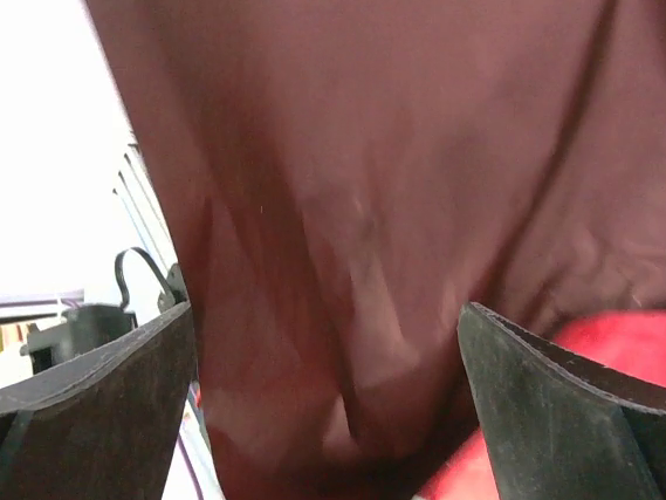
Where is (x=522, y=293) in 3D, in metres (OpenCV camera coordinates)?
(0.101, 0.023, 0.243)

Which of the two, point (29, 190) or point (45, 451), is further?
point (29, 190)

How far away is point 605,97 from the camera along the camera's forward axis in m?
0.215

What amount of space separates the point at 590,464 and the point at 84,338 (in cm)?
37.6

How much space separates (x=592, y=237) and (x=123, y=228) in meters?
0.577

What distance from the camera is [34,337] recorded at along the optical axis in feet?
1.188

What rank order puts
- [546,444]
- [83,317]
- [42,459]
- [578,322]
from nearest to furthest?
1. [42,459]
2. [546,444]
3. [578,322]
4. [83,317]

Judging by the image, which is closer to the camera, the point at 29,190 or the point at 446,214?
the point at 446,214

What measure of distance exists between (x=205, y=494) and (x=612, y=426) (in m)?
0.486

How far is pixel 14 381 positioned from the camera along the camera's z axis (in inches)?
13.79

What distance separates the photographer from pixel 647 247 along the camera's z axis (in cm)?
20.3

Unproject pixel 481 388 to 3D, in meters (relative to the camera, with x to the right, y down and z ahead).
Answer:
(0.042, 0.039, 0.129)

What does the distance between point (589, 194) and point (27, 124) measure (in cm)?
58.7

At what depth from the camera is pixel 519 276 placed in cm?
24.3

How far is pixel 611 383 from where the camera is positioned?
82 millimetres

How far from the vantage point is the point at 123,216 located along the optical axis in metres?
0.622

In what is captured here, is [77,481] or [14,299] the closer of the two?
[77,481]

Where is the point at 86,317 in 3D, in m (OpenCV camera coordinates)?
(-0.201, 0.055, 0.371)

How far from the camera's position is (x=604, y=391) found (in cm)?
7.7

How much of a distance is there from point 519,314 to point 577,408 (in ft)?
0.574

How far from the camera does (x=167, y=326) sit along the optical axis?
0.399 ft

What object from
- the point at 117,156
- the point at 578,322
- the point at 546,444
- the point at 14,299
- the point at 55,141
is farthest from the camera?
the point at 14,299

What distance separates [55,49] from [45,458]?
0.554 metres
